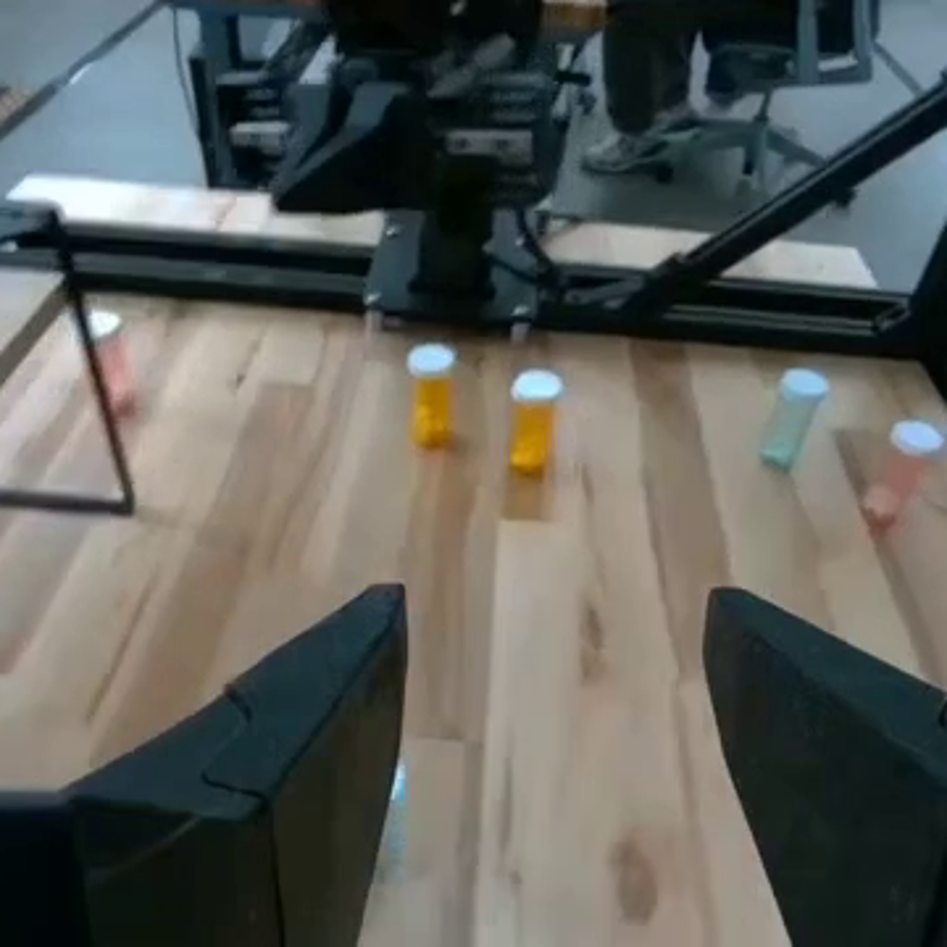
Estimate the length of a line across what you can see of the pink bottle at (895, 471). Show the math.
Actual size ≈ 6.7 cm
Edge pixels: (867, 519), (924, 425)
Apparent size = √((924 - 867)² + (519 - 425)²) = 110 px
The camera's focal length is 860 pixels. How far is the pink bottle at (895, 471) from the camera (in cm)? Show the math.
Distance from the camera = focal length × actual size / apparent size = 860 × 6.7 / 110 = 52.4 cm
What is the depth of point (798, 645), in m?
0.087
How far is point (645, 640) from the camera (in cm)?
43.9
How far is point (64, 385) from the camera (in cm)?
55.8
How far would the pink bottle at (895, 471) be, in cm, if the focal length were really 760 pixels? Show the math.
Distance from the camera = focal length × actual size / apparent size = 760 × 6.7 / 110 = 46.3 cm
